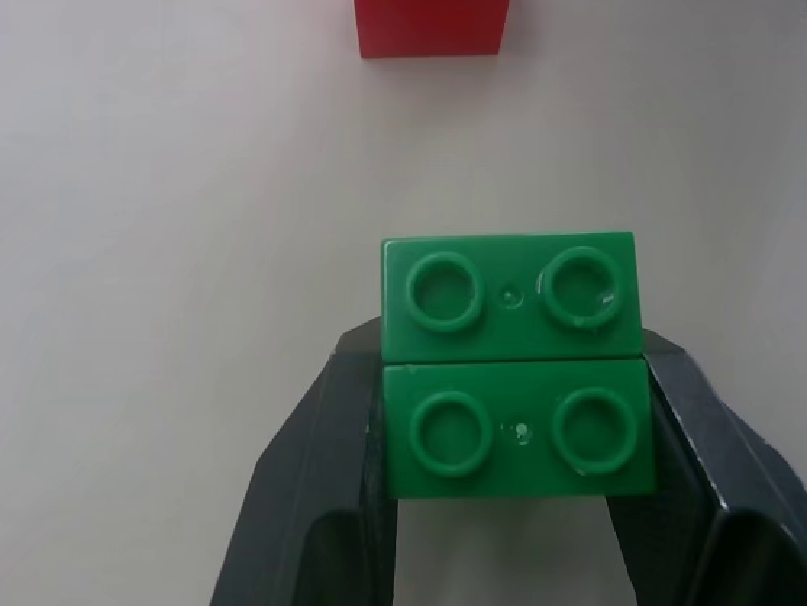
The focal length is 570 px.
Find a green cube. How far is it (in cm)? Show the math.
Pixel: (533, 296)
Endpoints: (383, 301), (637, 294)
Size in the image = √((637 - 383)² + (301 - 294)²) = 254 px
Physical size ≈ 3.4 cm
Distance = focal length × physical size / size in the image = 570 × 3.4 / 254 = 7.6 cm
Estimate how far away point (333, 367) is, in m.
0.08
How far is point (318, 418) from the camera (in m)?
0.07
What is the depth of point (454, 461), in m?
0.07
